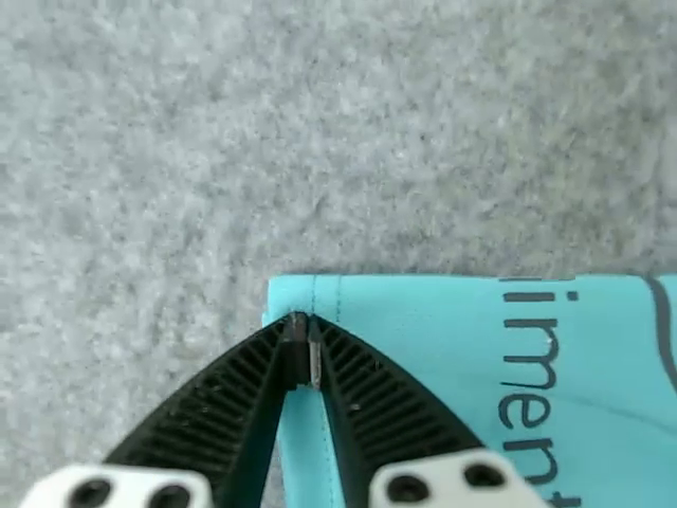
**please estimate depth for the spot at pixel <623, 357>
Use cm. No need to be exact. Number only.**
12

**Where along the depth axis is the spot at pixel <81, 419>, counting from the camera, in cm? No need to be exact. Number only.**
13

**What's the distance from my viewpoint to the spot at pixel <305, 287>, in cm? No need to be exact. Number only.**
13

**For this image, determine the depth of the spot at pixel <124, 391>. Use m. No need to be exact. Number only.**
0.13

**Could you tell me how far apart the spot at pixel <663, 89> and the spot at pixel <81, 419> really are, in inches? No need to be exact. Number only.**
7

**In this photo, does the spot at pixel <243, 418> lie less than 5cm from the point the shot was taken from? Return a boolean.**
False

